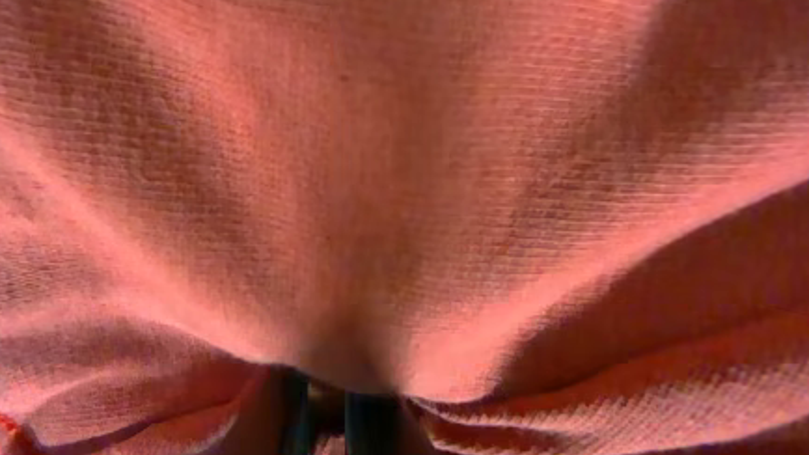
fingertips → the red cloth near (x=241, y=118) ... 4.5 centimeters
